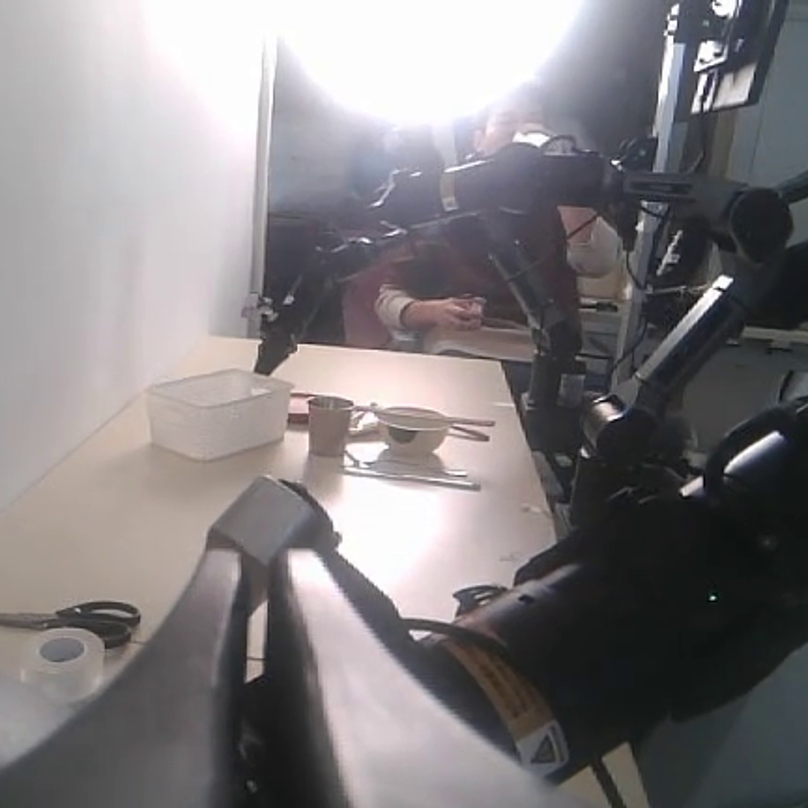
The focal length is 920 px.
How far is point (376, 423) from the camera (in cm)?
131.5
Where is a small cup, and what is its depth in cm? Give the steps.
Pixel: (330, 412)
Edges: (331, 397), (331, 455)
Span in the image = 455 − 397 = 58 px
Actual span ≈ 7.7 cm
Depth = focal length × actual span ÷ span in the image = 920 × 7.7 ÷ 58 = 122.1 cm
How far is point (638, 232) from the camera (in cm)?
119.3
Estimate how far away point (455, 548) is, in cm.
96.7
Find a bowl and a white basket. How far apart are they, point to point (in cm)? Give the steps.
Bowl: pixel (412, 431), depth ≈ 122.9 cm
White basket: pixel (238, 397), depth ≈ 126.7 cm
Gap in the image plane ≈ 23.8 cm
Depth gap = 126.7 − 122.9 = 3.8 cm
Total distance = √(gap in the image plane² + depth gap²) = √(23.8² + 3.8²) = 24.1 cm
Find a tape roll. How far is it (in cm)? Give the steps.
Pixel: (62, 659)
Edges: (21, 665), (101, 665)
Span in the image = 101 − 21 = 80 px
Actual span ≈ 6.0 cm
Depth = focal length × actual span ÷ span in the image = 920 × 6.0 ÷ 80 = 69.0 cm
